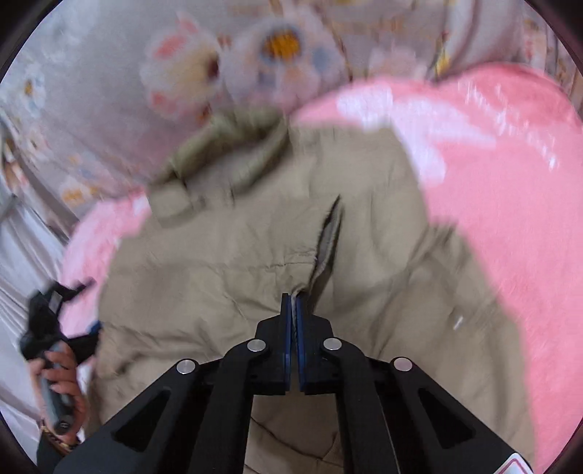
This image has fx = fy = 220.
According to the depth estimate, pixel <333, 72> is thirty-five centimetres from the camera.
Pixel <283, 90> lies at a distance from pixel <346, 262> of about thirty-eight centimetres.
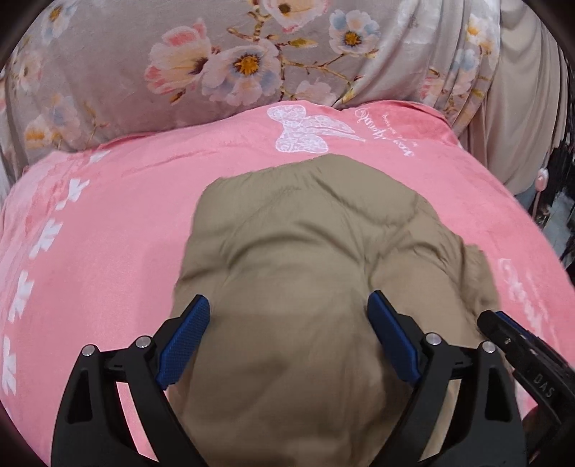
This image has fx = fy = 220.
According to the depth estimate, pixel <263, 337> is ten centimetres from the camera.
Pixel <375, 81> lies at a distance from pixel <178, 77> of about fifty-eight centimetres.
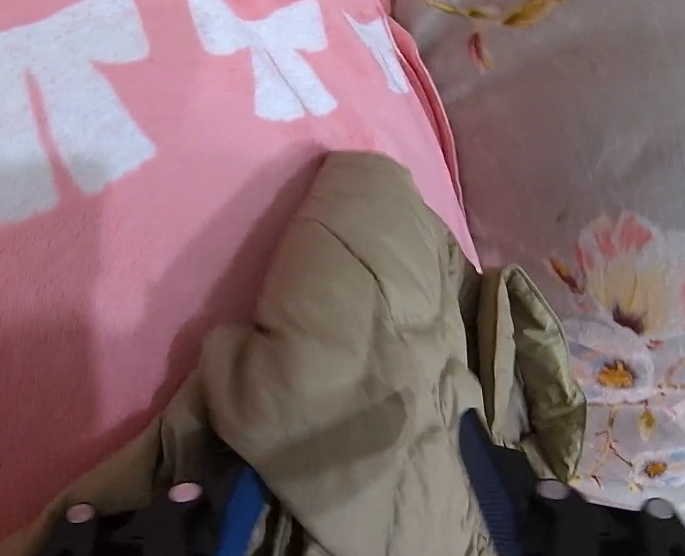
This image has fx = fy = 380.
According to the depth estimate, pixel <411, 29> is thirty-six centimetres from the camera.
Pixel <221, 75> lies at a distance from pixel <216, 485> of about eighteen centimetres.
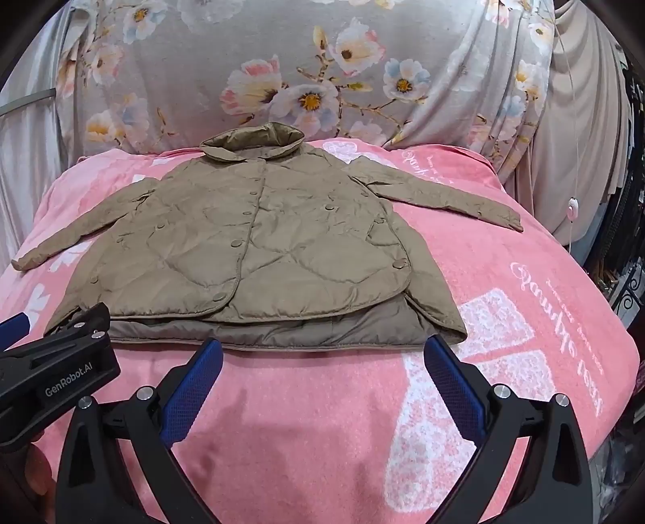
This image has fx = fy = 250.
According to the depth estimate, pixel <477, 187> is sixty-four centimetres from the camera.
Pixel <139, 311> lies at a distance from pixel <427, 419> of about twenty-seven centimetres.
